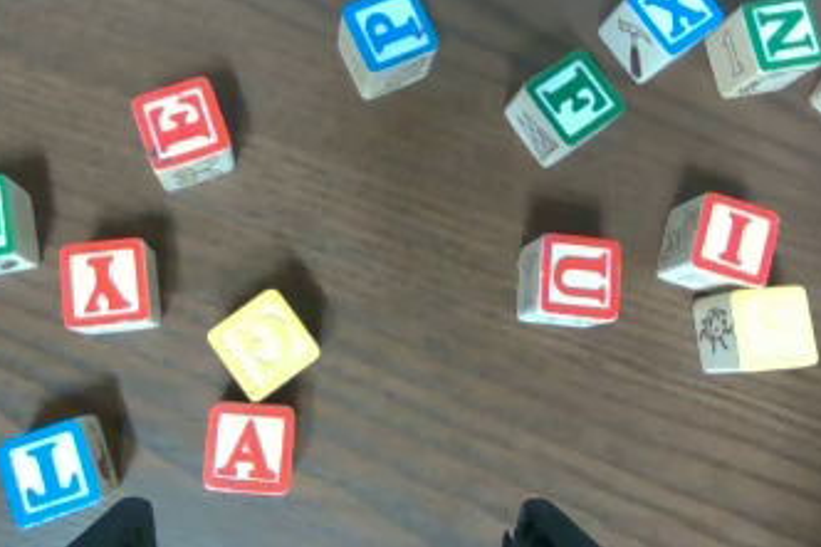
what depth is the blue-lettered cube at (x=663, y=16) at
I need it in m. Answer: Approximately 0.31 m.
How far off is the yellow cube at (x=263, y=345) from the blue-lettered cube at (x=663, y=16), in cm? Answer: Approximately 20 cm.
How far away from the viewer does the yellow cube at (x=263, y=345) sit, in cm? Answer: Approximately 29 cm.
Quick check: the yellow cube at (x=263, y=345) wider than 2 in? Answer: No.
